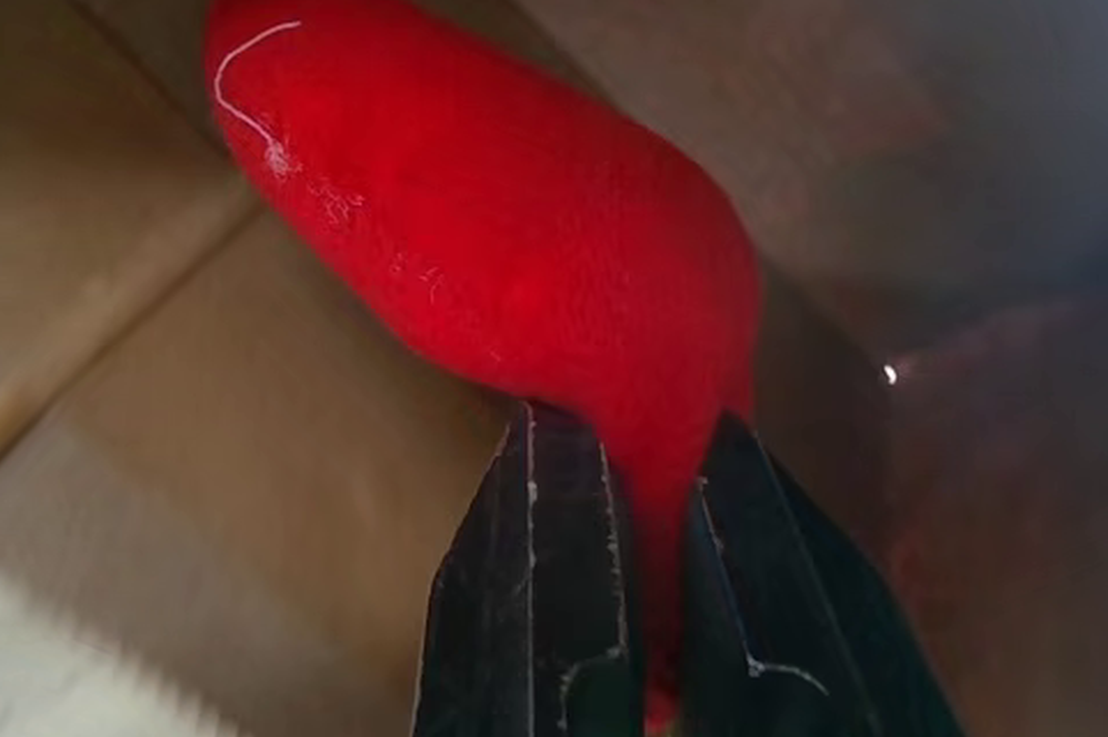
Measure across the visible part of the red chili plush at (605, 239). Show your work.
Physical size: about 3.4 cm
Edge pixels: (435, 363), (700, 171)
Size in pixels = sqrt((700 - 435)^2 + (363 - 171)^2) = 327 px
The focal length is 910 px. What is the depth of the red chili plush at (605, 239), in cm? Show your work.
Distance = focal length * physical size / size in pixels = 910 * 3.4 / 327 = 9.5 cm
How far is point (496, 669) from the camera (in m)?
0.06
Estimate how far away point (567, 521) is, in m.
0.07
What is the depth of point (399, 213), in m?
0.09
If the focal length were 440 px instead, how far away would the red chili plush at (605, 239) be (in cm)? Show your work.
Distance = focal length * physical size / size in pixels = 440 * 3.4 / 327 = 4.6 cm
